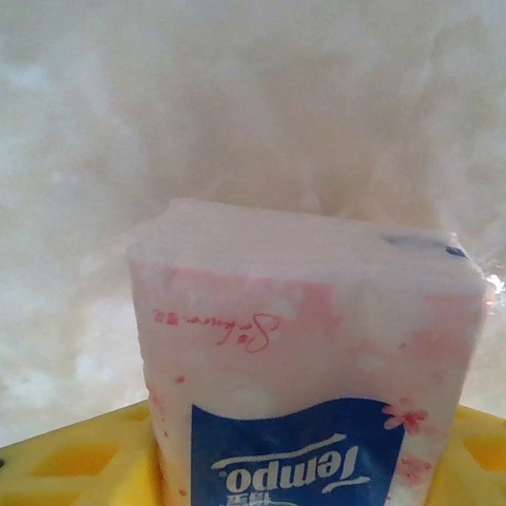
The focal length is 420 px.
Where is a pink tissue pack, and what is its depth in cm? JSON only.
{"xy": [306, 339], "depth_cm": 5.8}
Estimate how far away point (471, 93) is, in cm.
8.9
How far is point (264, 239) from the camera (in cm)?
6.4
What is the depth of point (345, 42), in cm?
8.8
